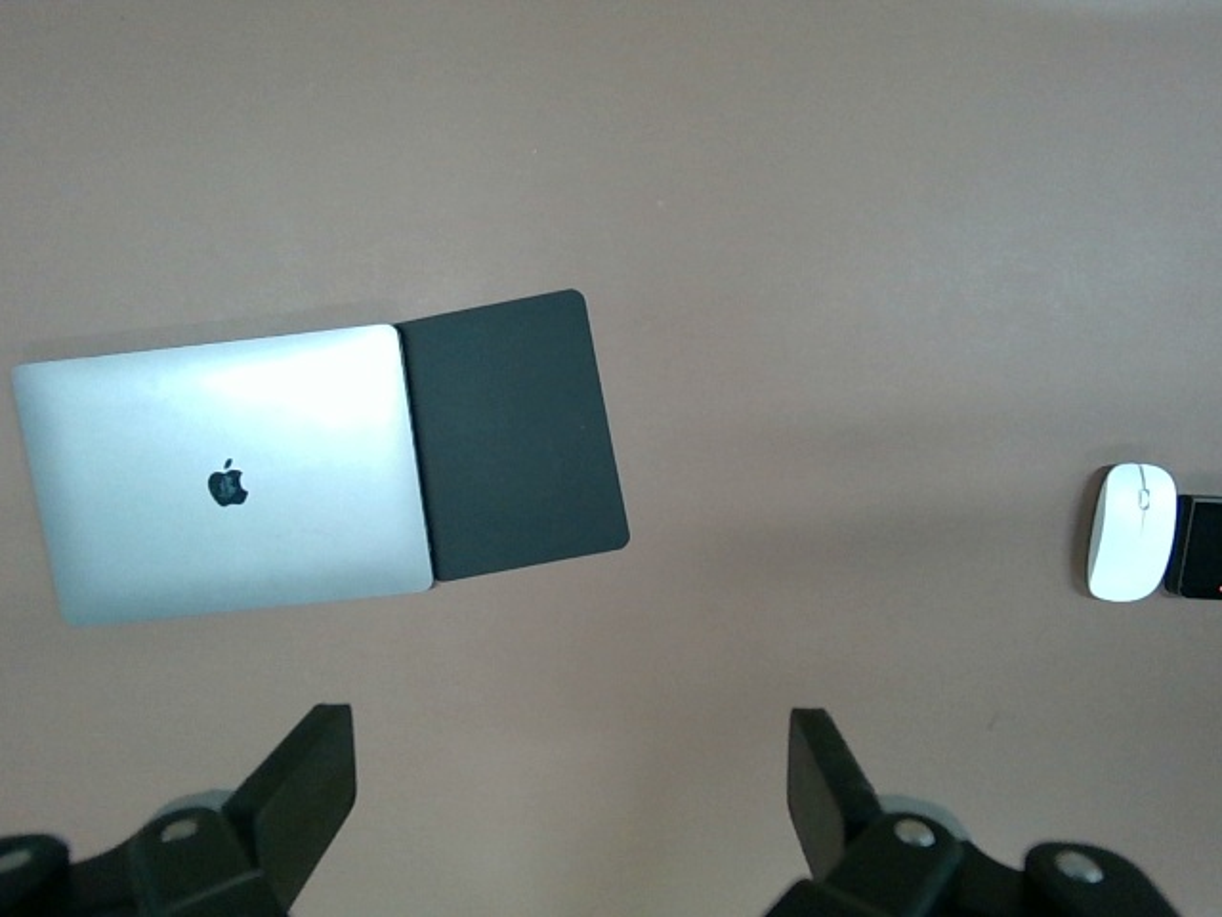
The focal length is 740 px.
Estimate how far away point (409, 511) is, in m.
0.583
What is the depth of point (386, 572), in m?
0.590
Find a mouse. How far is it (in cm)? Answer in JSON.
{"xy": [1135, 514], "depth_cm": 57.8}
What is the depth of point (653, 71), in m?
0.556
